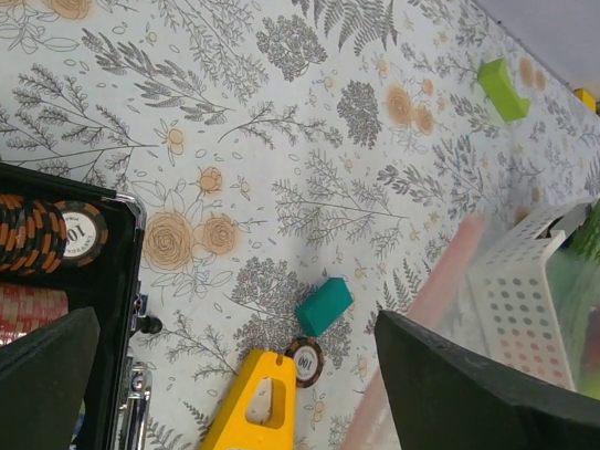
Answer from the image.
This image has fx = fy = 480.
Guess how far the poker chip at pixel (305, 353) is from the lens. In m, please.
0.379 meters
Looking at the image, does the poker chip at pixel (305, 353) sit to the right of the end effector? (yes/no)
Yes
Please estimate how far the basket at pixel (509, 289) lies ahead of the gripper tips along its pointing axis. In m, please.
0.207 meters
Is the basket at pixel (509, 289) on the gripper's right or left side?
Right
